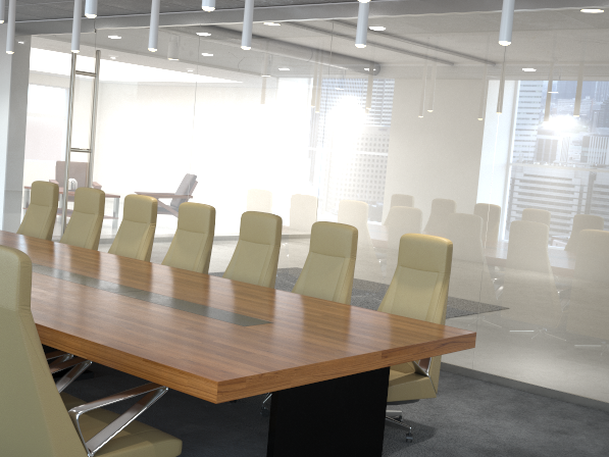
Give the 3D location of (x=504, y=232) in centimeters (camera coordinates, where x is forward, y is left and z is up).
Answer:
(817, -180, -3)

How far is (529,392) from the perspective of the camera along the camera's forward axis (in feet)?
26.3

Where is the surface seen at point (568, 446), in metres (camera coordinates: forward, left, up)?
(6.53, -1.90, -1.56)

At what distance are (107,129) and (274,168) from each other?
9.83 feet

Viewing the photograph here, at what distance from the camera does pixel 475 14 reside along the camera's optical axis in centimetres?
834

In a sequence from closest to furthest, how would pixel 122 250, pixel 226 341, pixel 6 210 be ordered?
pixel 226 341 → pixel 122 250 → pixel 6 210

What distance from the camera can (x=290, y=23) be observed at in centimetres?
978

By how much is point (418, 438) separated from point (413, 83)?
3742mm

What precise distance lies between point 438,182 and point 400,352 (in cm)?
377

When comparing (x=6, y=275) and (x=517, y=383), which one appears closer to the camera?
(x=6, y=275)

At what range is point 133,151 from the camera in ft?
37.6

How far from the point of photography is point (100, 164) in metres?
11.9

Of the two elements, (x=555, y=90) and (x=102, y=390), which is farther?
(x=555, y=90)

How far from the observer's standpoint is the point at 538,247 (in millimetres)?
7967

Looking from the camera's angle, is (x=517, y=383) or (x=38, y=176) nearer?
(x=517, y=383)

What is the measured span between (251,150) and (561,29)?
3.74 m

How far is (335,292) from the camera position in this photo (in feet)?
23.2

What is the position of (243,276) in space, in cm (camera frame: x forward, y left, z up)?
(768, 52, -41)

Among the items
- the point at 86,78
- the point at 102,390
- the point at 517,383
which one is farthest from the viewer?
the point at 86,78

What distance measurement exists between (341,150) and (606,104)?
2.78 meters

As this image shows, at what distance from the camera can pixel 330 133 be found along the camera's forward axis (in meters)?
9.44

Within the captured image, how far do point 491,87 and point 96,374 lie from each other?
429 cm

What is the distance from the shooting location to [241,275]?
7.70 metres
